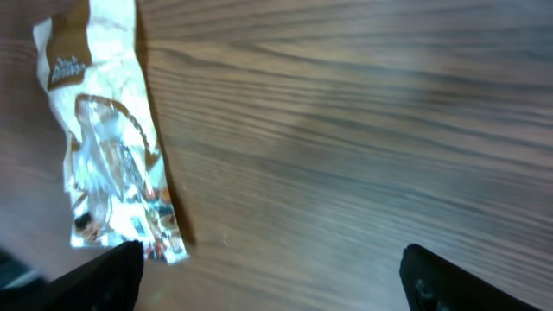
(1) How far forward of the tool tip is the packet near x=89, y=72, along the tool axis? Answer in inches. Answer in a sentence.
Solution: Along where the gripper points, the separation between its tips and the packet near x=89, y=72 is 5.6 in.
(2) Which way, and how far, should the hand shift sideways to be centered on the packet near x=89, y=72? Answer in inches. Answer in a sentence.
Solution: The lateral move that lines the hand up with the packet near x=89, y=72 is 5.5 in left.
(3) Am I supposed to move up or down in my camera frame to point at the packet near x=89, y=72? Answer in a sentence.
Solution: Per the wrist feed, pointing the jaws at the packet near x=89, y=72 needs a move up.
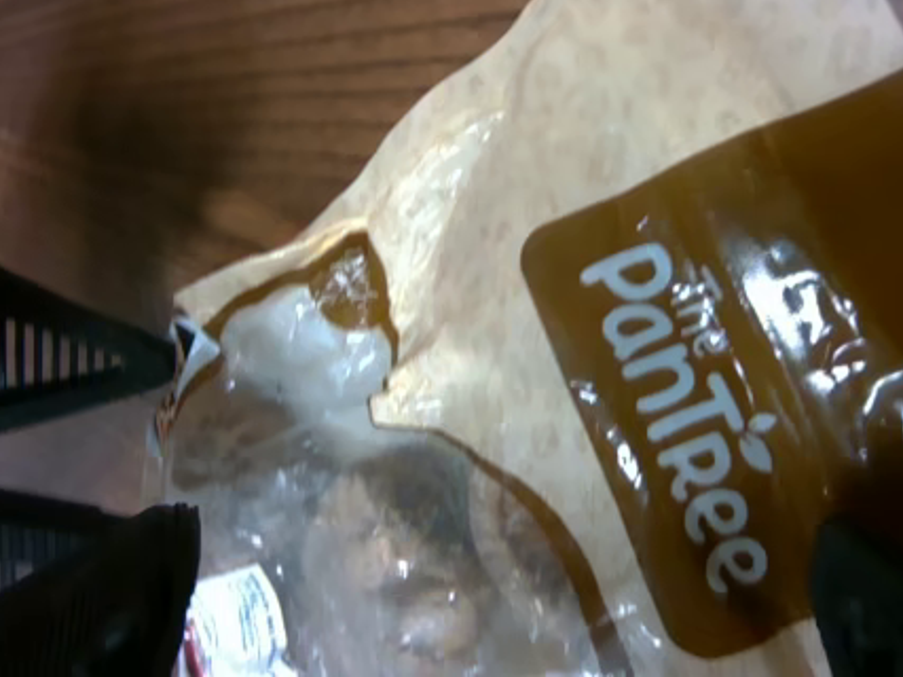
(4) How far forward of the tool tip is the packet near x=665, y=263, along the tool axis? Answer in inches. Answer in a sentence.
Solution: Along where the gripper points, the separation between its tips and the packet near x=665, y=263 is 1.3 in.
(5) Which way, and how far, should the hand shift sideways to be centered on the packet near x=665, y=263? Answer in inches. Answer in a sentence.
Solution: The lateral move that lines the hand up with the packet near x=665, y=263 is 1.0 in right.
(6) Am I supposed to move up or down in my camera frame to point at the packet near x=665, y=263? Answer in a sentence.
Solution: Per the wrist feed, pointing the jaws at the packet near x=665, y=263 needs a move up.
